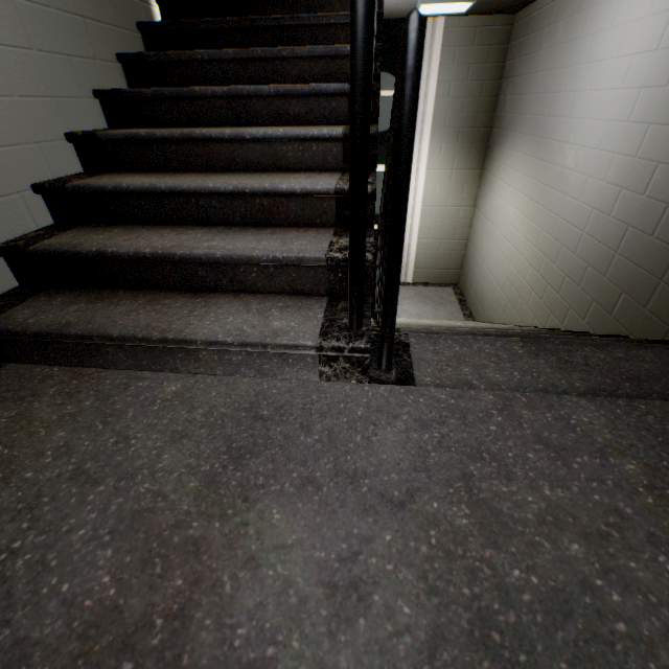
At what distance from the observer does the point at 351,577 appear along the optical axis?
0.68 meters

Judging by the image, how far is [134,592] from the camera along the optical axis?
2.18 ft

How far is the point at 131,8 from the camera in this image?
2.01m

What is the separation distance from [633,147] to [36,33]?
10.2 ft

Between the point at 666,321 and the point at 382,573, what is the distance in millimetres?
1968

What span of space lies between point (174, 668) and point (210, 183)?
1492 mm

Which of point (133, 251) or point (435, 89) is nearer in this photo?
point (133, 251)

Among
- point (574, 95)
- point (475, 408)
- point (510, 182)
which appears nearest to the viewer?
point (475, 408)

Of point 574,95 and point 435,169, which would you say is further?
point 435,169

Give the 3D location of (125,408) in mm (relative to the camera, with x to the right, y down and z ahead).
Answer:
(-668, 236, 1072)

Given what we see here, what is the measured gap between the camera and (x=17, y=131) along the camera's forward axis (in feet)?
4.59

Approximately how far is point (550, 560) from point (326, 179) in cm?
145

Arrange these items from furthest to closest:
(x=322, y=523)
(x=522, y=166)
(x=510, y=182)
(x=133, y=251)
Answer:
(x=510, y=182)
(x=522, y=166)
(x=133, y=251)
(x=322, y=523)

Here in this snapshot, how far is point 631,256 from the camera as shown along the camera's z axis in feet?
6.38

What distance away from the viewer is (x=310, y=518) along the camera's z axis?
78cm

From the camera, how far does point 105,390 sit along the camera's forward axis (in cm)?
114

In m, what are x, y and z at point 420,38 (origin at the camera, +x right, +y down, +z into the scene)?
(0.18, -0.61, 0.69)

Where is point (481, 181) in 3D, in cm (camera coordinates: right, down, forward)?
(207, -216, 471)

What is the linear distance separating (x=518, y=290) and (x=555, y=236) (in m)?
0.72

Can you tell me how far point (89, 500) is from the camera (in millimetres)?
822

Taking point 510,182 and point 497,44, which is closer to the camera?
point 510,182

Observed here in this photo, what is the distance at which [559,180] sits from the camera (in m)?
2.73

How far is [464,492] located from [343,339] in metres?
0.53
